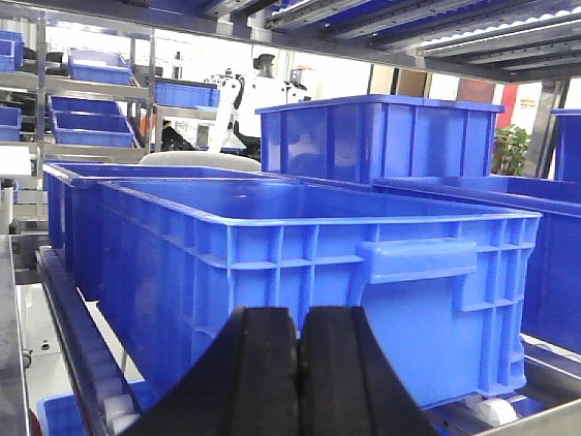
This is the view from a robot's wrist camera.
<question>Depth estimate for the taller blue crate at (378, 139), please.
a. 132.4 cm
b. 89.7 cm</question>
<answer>b</answer>
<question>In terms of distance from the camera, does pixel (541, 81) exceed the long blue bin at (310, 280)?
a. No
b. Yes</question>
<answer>b</answer>
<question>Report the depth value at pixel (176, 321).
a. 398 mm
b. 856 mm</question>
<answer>a</answer>
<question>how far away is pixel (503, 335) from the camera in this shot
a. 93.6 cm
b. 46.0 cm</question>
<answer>b</answer>
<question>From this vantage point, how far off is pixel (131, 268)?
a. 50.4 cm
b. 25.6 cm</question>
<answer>a</answer>
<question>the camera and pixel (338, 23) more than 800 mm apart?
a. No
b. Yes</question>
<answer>b</answer>
